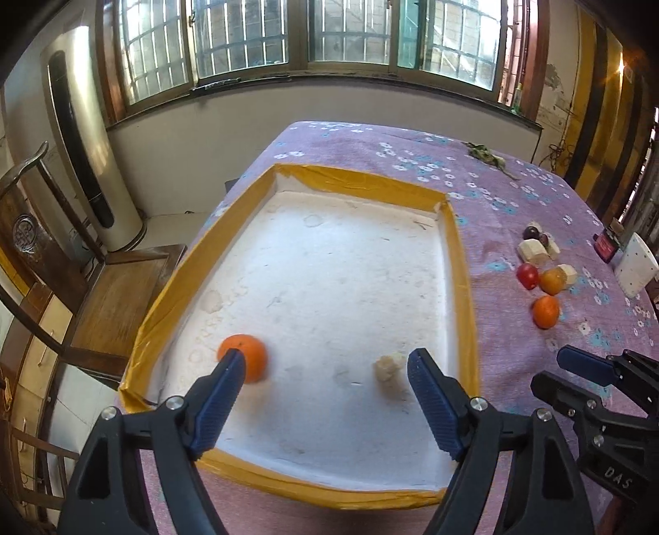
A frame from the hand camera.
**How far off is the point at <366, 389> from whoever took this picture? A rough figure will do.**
Around 7 in.

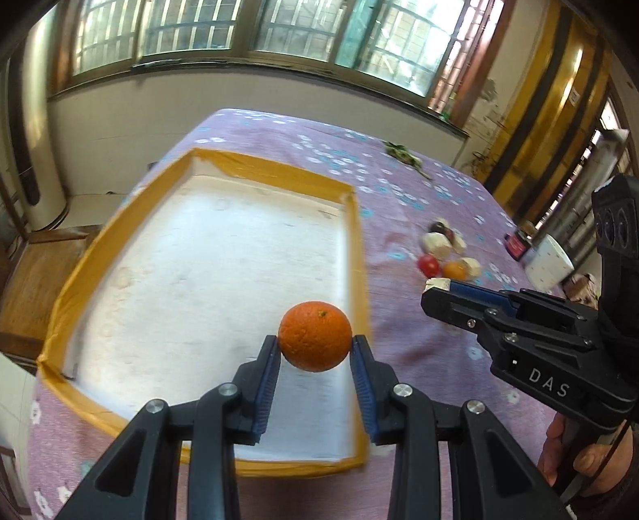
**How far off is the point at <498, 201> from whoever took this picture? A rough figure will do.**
Around 49 in.

